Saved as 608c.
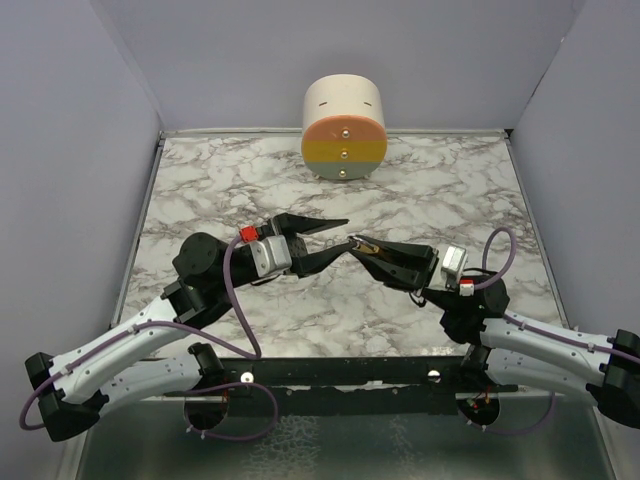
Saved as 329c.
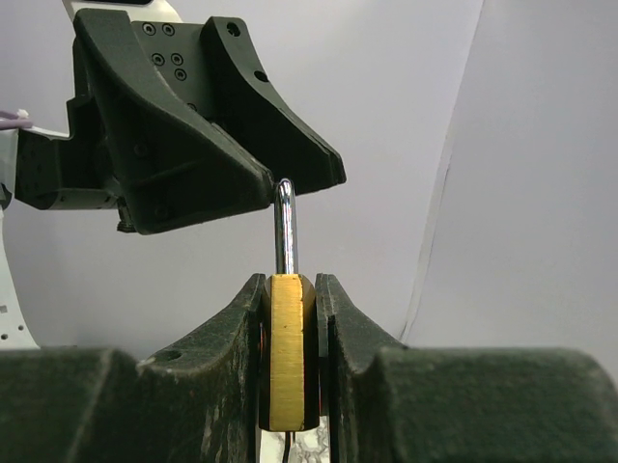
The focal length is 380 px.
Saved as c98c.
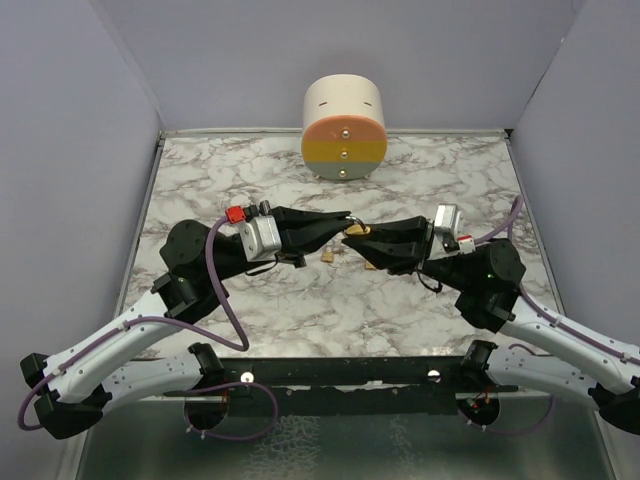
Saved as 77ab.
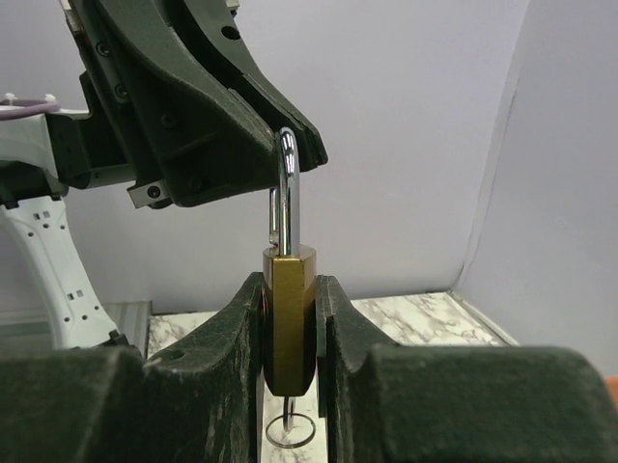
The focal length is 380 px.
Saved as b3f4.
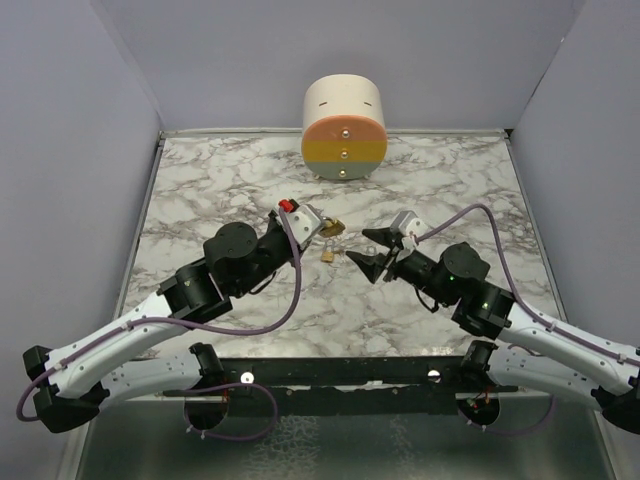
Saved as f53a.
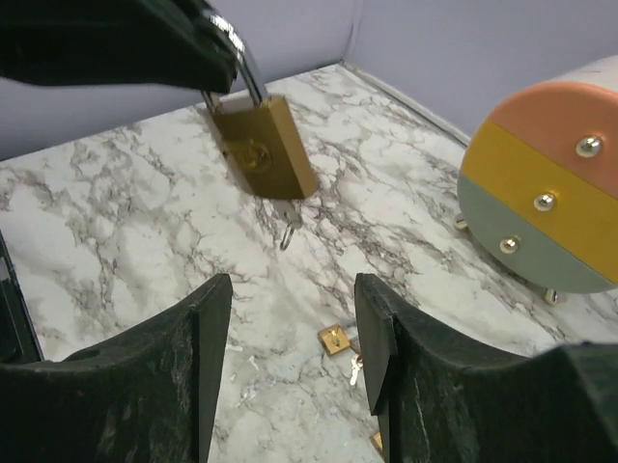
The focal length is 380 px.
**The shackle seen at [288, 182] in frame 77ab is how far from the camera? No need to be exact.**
117 mm

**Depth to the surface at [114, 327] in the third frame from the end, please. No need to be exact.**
475 mm

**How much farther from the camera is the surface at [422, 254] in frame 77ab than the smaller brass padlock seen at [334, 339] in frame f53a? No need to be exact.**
516 mm

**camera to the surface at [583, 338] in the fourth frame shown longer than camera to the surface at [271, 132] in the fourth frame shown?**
Yes

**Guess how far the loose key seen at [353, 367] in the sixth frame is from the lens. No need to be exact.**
415 mm

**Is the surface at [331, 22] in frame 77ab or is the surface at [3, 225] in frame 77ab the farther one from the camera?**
The surface at [331, 22] in frame 77ab

